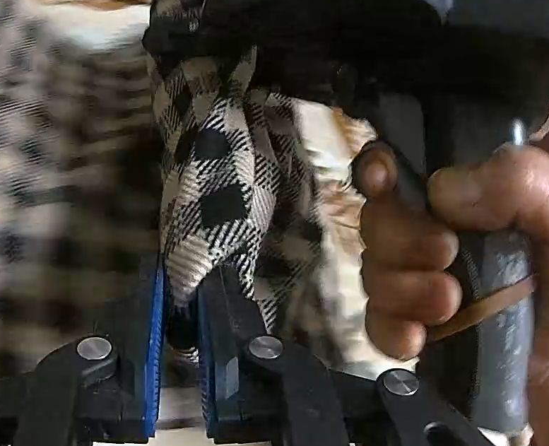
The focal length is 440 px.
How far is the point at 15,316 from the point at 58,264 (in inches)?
1.54

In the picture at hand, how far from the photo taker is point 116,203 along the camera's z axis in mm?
252

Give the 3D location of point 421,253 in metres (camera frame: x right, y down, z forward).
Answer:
(0.048, 0.011, 0.137)

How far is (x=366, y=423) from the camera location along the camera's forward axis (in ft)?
0.25

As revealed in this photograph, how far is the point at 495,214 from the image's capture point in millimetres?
125

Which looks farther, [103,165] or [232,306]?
[103,165]

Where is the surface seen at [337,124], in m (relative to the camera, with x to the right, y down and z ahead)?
(0.076, -0.112, 0.501)

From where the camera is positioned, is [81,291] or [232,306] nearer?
[232,306]

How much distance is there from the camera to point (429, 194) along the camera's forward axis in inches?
5.39

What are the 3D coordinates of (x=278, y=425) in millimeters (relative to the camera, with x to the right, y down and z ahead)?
(2, 36, 72)

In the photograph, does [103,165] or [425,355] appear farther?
[103,165]

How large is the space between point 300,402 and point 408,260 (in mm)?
80

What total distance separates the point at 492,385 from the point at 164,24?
207 mm

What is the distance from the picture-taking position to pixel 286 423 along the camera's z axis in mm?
68

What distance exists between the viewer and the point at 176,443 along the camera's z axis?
20.7 centimetres

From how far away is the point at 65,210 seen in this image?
0.761 feet

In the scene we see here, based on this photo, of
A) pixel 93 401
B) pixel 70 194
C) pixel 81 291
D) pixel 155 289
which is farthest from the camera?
pixel 70 194

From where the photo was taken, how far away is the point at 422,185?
140mm

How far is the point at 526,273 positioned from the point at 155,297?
0.380 ft

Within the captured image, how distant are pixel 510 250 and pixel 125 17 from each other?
45.5 cm

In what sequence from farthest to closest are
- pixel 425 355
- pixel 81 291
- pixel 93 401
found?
pixel 81 291
pixel 425 355
pixel 93 401

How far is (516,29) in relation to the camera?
0.10 m

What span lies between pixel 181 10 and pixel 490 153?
0.15 metres
